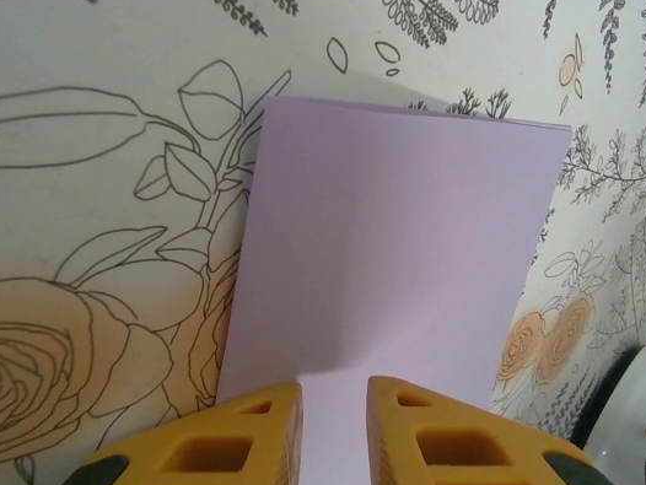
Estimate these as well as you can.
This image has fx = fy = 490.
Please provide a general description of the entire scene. A flat, roughly rectangular purple item resembling paper lies on a pale surface printed with line-drawn flowers and leaves, some of them tinted orange. The two yellow jaws of a gripper extend into view from the bottom edge. Part of a white and black object is visible at the lower right.
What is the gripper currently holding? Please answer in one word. Nothing
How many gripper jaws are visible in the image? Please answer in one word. Two
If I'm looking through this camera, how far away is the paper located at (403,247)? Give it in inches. Depth: 4 inches.
